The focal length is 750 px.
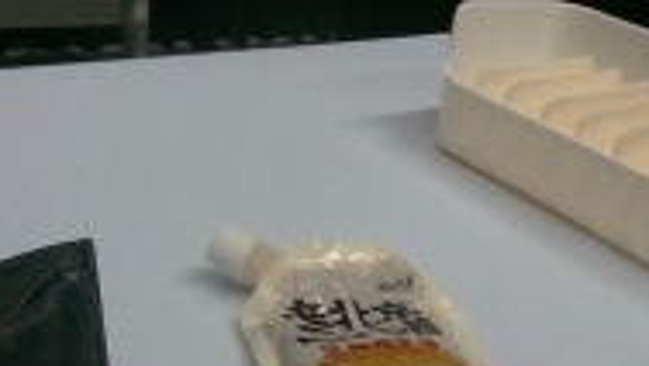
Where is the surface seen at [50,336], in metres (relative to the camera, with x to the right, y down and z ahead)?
(-0.028, 0.016, 0.078)

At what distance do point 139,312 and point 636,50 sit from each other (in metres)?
0.377

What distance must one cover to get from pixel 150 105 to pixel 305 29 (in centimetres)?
242.0

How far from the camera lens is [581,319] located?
0.336m

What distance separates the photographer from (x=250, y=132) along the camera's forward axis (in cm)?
47.8

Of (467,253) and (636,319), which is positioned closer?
(636,319)

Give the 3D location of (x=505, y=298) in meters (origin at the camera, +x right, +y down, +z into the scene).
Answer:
(0.086, 0.054, 0.344)

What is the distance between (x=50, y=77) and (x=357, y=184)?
22.2cm

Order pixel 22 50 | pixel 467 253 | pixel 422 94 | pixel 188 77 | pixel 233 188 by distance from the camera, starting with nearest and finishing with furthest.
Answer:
pixel 467 253, pixel 233 188, pixel 188 77, pixel 422 94, pixel 22 50

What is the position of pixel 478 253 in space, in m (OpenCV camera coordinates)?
(0.080, 0.036, 0.379)

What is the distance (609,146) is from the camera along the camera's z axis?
40.9cm

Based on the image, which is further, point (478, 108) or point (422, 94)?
point (422, 94)

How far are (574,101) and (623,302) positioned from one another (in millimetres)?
129

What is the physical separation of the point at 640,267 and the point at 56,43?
7.113ft

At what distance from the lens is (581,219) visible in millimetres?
410

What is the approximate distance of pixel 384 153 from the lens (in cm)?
47.9

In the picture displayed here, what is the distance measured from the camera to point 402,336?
0.910 ft

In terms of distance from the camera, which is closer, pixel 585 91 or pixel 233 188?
pixel 233 188

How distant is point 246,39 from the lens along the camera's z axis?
2.747 m

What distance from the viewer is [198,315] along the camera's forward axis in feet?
0.990

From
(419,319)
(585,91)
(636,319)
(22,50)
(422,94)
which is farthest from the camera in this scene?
(22,50)

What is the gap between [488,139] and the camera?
17.70 inches

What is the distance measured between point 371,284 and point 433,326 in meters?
0.039
